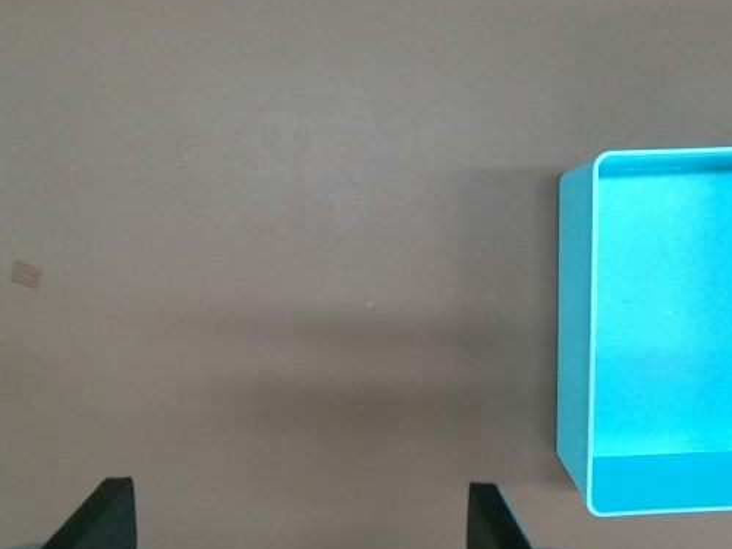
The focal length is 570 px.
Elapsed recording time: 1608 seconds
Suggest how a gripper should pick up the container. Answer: Pinch one of its side walls at the rim.
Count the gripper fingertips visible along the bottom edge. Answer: Two
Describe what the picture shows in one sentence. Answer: An empty bright blue rectangular container sits at the right on a plain grayish-brown surface, with two dark gripper fingertips at the bottom edge.
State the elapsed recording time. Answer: 1608 seconds
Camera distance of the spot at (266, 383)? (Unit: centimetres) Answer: Looks like 58.8 cm.
